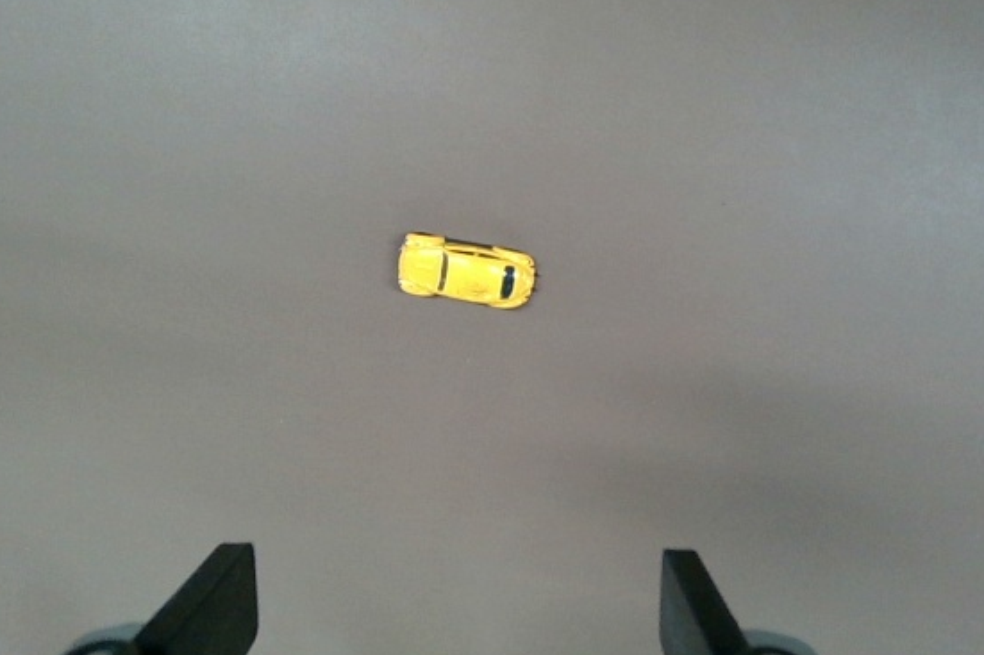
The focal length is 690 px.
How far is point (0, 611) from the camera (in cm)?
63.4
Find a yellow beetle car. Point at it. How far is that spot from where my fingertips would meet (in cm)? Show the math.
Where the fingertips would meet: pixel (464, 563), depth ≈ 16.4 cm
Yellow beetle car: pixel (483, 273), depth ≈ 52.6 cm
Ahead = object depth − fingertip depth = 52.6 − 16.4 = 36.2 cm
Right of the fingertips ≈ -0.9 cm
Down from the fingertips ≈ -8.8 cm
Straight-line distance = √(ahead² + right² + down²) = √(36.2² + (-0.9)² + (-8.8)²) = 37.3 cm
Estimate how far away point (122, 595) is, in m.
0.628
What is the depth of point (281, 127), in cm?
54.1
